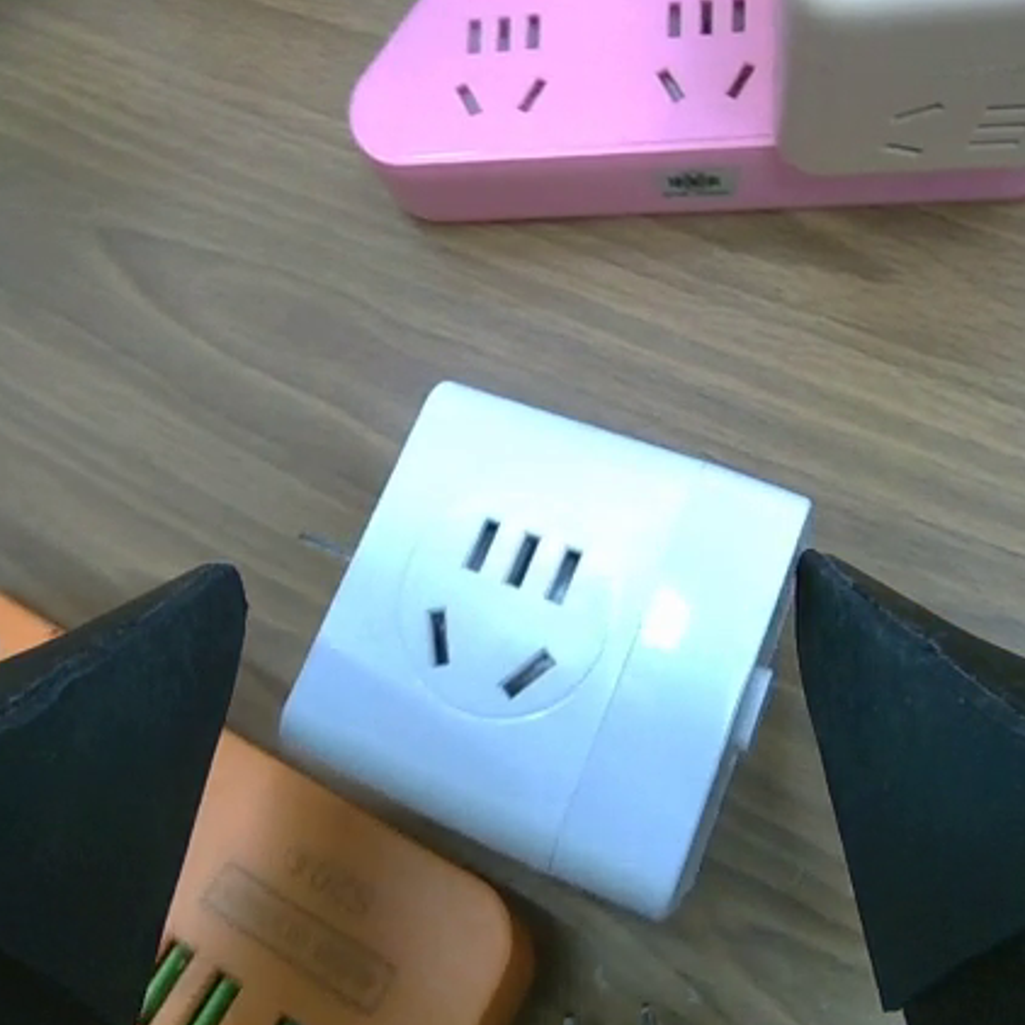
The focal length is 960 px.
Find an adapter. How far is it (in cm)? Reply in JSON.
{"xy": [557, 610], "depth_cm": 13.9}
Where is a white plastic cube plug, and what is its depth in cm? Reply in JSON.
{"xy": [977, 18], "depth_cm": 12.5}
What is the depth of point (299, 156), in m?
0.24
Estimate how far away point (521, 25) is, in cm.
19.7
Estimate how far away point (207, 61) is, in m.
0.26
